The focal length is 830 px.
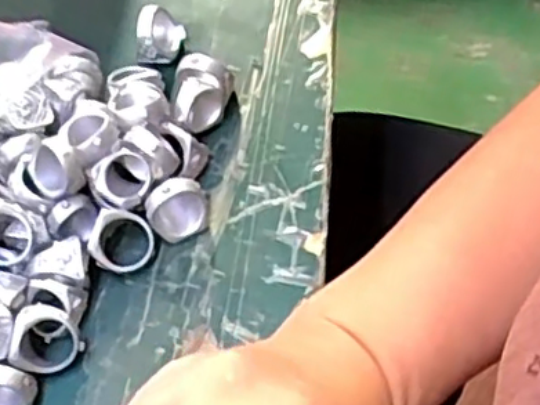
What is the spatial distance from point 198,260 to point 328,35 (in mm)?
138

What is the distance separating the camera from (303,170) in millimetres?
377

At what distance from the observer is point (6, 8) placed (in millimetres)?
454

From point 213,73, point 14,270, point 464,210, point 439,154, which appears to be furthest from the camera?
point 439,154

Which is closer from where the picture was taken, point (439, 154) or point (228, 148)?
point (228, 148)

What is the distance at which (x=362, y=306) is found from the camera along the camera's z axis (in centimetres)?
29.0

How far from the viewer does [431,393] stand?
280 millimetres

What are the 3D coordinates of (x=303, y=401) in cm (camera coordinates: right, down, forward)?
(0.9, 5.3, 22.3)

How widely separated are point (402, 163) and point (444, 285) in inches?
11.77

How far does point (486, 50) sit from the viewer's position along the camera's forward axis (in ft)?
4.434

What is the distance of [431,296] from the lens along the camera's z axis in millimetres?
289

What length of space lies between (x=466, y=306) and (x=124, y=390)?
0.139 meters

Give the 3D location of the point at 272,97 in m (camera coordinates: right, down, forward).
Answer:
(0.001, -0.050, 0.403)

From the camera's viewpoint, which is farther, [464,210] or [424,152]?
[424,152]

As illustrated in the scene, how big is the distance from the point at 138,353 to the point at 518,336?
0.516 feet

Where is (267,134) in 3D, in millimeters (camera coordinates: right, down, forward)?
(-1, -31, 390)

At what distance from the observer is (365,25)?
1297 mm

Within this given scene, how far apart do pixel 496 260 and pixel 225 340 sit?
0.365 feet

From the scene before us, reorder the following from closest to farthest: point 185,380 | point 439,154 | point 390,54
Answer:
1. point 185,380
2. point 439,154
3. point 390,54

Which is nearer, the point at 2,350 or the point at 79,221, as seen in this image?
the point at 2,350

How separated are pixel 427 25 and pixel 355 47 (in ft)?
0.554

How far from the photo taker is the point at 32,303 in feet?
1.112

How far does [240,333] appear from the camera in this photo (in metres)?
0.338
